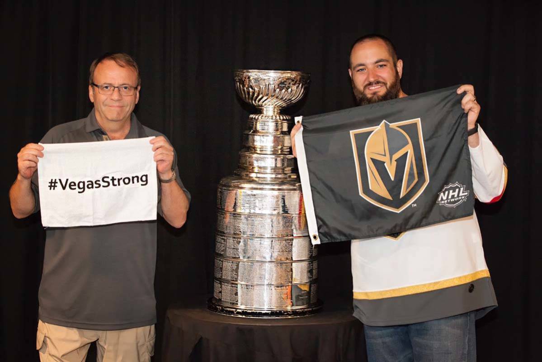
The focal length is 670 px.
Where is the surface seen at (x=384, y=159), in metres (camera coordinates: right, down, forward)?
(0.48, -0.09, 2.84)

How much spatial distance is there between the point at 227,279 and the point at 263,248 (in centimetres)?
24

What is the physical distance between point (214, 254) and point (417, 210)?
1556 millimetres

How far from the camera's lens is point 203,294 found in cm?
360

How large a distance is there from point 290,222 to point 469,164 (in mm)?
853

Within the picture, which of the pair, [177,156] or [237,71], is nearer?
[237,71]

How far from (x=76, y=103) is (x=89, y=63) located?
0.24 meters

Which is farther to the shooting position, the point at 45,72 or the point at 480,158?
the point at 45,72

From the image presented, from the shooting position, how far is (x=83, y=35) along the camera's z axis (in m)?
3.82

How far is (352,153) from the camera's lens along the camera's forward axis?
9.38ft

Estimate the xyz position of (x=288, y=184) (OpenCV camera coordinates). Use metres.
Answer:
(0.08, 0.02, 3.14)

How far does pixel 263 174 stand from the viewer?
3.19 m

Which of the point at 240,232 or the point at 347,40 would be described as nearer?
the point at 240,232

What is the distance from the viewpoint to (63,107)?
12.7ft

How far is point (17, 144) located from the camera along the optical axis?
12.6 feet

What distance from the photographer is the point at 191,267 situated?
13.0 ft

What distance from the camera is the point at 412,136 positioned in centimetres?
284

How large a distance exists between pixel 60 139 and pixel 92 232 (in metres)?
0.45

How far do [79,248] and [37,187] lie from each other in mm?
345

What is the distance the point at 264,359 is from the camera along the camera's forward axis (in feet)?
9.71

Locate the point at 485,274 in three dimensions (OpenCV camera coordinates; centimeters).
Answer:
(90, 39, 280)
